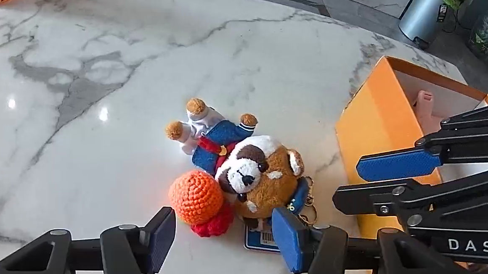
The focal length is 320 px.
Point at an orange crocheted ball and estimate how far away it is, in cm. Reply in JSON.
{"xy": [195, 194], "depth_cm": 22.9}
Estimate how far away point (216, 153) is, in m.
0.260
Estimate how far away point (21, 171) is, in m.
0.248
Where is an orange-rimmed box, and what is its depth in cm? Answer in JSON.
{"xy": [380, 120], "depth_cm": 28.0}
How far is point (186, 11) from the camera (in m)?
0.449
